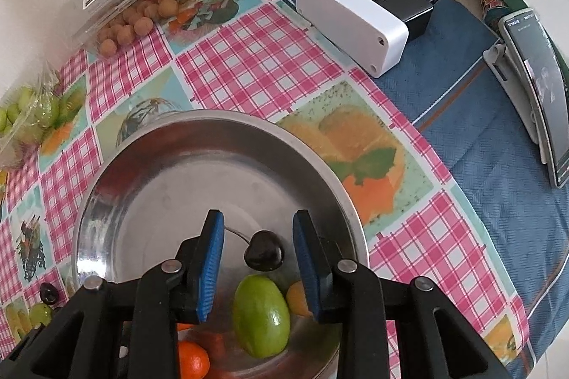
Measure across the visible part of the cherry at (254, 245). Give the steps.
Actual size: about 2.3 cm
Opposite edges: (244, 252), (275, 234)
Size in the image = sqrt((275 - 244)^2 + (252 - 234)^2) = 36 px
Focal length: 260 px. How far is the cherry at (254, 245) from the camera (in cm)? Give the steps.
Distance = focal length * actual size / size in the image = 260 * 2.3 / 36 = 16.6 cm
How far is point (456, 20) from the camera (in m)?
0.196
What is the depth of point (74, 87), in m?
0.308
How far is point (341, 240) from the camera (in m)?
0.142
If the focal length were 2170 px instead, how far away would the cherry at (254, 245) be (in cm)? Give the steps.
Distance = focal length * actual size / size in the image = 2170 * 2.3 / 36 = 138.6 cm
